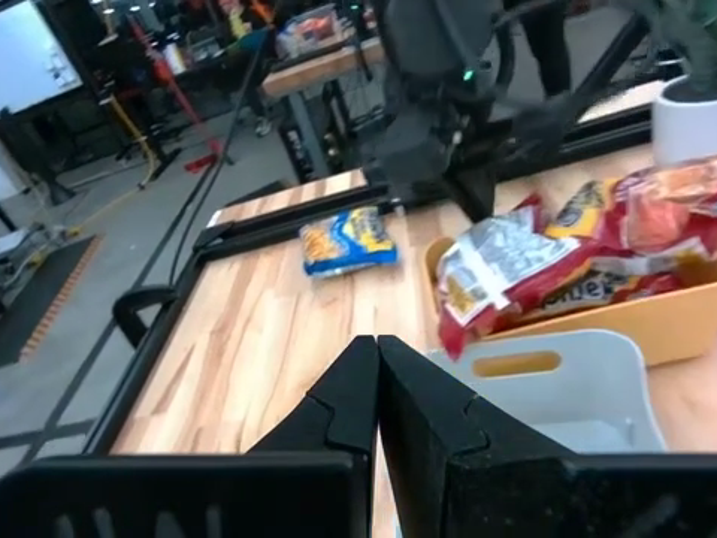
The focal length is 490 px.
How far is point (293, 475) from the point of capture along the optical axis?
0.03 meters

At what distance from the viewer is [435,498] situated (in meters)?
0.07

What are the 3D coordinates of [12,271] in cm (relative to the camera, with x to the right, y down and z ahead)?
(-278.7, 1.8, 369.2)

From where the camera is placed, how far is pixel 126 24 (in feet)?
13.55

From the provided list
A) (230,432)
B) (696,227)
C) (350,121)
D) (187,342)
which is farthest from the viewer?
(350,121)

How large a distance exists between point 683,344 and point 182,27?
4680 millimetres

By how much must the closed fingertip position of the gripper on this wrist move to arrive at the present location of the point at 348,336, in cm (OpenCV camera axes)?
(-1.5, 5.3, 40.7)

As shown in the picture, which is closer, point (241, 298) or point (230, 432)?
point (230, 432)

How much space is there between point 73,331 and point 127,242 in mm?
1037

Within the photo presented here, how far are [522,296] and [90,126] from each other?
18.844 feet

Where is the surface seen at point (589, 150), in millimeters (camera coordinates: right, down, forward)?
(302, -156, 654)

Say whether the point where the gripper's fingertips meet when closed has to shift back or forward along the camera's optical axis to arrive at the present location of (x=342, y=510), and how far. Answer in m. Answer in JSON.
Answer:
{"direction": "back", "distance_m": 0.074}

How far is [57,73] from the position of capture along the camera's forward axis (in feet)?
15.04

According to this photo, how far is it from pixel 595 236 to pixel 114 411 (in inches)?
19.46

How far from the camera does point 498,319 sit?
1.101 ft

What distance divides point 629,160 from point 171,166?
15.812 feet

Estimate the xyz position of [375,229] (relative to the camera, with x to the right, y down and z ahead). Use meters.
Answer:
(0.020, -0.049, 0.605)

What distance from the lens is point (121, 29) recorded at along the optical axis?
4.13 meters

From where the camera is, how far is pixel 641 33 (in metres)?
0.57

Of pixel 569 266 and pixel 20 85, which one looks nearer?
pixel 569 266

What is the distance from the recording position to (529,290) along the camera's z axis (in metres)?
0.33

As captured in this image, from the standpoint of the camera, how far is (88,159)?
17.103ft

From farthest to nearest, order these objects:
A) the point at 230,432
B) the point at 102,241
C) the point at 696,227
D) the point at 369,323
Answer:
1. the point at 102,241
2. the point at 369,323
3. the point at 230,432
4. the point at 696,227

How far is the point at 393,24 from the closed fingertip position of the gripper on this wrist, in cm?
25.8

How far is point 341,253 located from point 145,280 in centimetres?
273.6

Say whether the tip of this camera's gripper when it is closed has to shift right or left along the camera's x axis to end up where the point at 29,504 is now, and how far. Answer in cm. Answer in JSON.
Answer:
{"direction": "left", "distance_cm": 2.8}

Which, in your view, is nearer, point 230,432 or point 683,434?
point 683,434
